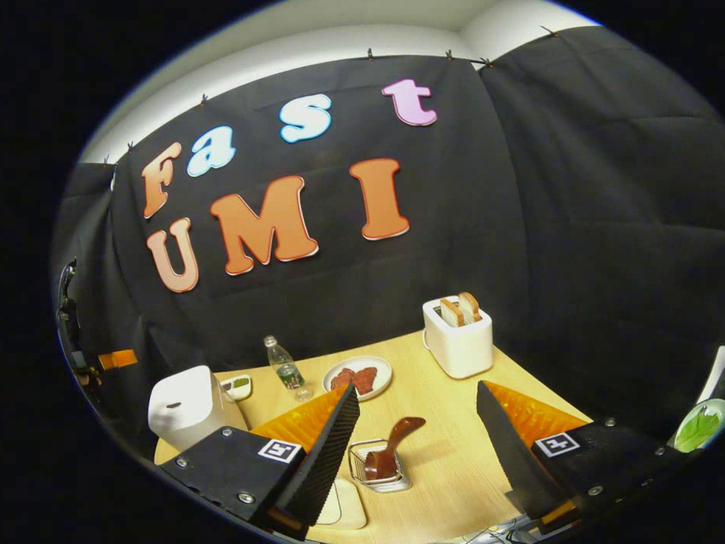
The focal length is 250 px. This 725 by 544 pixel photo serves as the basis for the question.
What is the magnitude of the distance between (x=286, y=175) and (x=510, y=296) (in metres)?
1.029

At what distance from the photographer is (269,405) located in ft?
1.934

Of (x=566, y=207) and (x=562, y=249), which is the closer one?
(x=566, y=207)

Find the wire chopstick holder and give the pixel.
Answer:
[391, 485]

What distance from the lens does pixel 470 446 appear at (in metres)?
0.302

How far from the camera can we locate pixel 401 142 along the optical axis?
0.760 metres

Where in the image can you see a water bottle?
[286,371]

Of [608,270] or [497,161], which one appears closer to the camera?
[608,270]

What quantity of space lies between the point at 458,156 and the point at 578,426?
0.954 meters

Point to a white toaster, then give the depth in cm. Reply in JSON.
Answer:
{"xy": [458, 342], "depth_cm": 48.5}

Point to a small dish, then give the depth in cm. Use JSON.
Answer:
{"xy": [236, 387], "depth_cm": 70.4}

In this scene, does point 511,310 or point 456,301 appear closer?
point 456,301

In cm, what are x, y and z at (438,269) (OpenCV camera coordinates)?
(27.5, -1.2, 87.4)

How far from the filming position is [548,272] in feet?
2.354

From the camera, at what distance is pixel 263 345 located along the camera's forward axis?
0.902 metres

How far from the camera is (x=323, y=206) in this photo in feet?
2.621

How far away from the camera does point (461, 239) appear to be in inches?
33.62

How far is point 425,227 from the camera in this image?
837 mm

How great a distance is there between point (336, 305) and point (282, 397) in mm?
410

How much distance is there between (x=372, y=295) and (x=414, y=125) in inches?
28.60

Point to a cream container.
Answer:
[344, 500]

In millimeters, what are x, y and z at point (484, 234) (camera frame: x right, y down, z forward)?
(459, -167, 853)

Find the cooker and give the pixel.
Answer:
(182,404)
